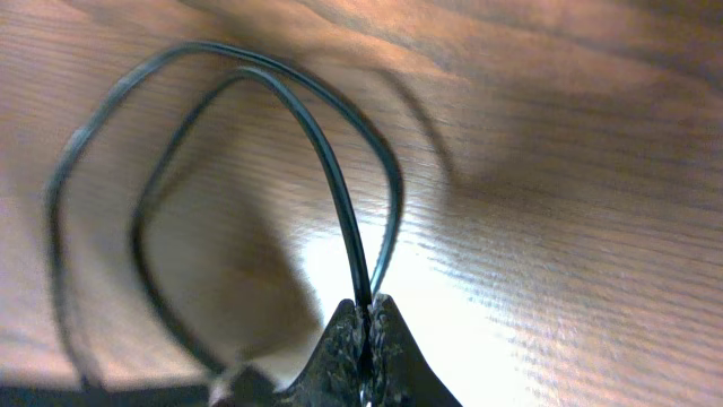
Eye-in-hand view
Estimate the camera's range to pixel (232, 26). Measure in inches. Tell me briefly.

Pixel (232, 26) has a depth from the camera of 6.2 in.

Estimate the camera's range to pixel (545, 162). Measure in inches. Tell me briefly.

Pixel (545, 162) has a depth from the camera of 5.0 in.

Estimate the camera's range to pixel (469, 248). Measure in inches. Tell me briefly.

Pixel (469, 248) has a depth from the camera of 5.4 in.

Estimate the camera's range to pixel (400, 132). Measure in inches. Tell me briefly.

Pixel (400, 132) has a depth from the camera of 5.5 in.

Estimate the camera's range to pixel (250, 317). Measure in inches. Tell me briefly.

Pixel (250, 317) has a depth from the camera of 6.6 in.

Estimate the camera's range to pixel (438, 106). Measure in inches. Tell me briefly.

Pixel (438, 106) has a depth from the camera of 5.3 in.

